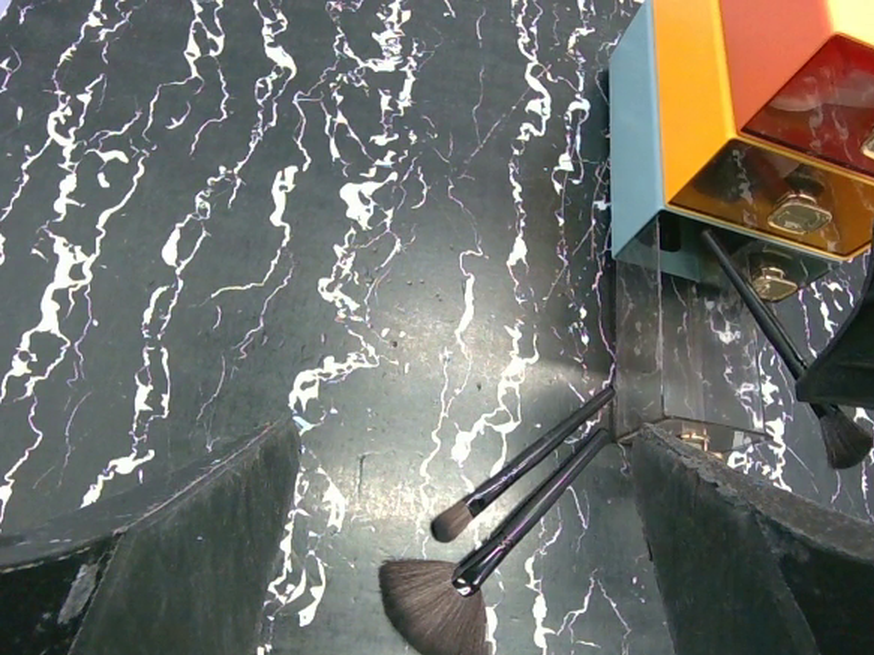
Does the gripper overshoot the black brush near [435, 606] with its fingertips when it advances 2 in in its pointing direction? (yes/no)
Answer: Yes
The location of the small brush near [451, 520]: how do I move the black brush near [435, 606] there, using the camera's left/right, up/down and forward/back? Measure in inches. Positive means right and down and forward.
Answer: (0.3, -1.6, 1.2)
